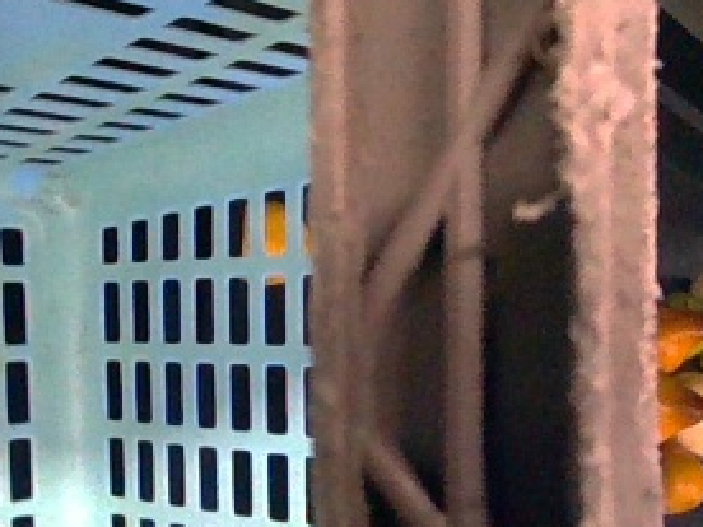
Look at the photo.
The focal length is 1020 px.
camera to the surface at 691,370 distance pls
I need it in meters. 1.014 meters
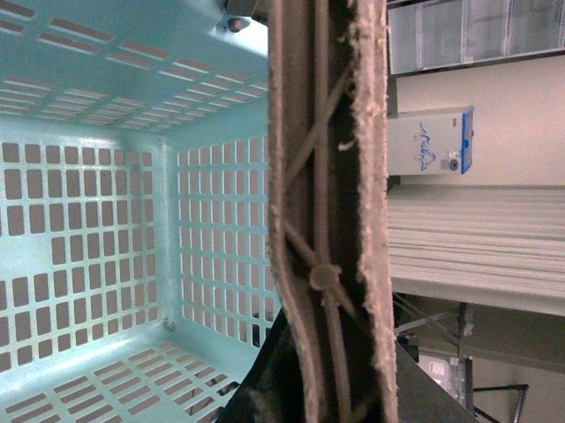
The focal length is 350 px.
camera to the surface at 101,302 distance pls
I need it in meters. 0.327 meters
